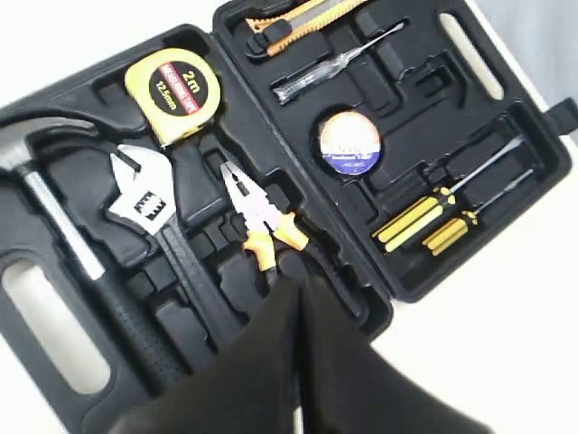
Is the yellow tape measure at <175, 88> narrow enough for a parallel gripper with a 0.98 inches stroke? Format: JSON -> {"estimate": false}
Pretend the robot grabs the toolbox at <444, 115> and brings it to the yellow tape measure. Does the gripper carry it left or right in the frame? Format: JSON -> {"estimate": "left"}
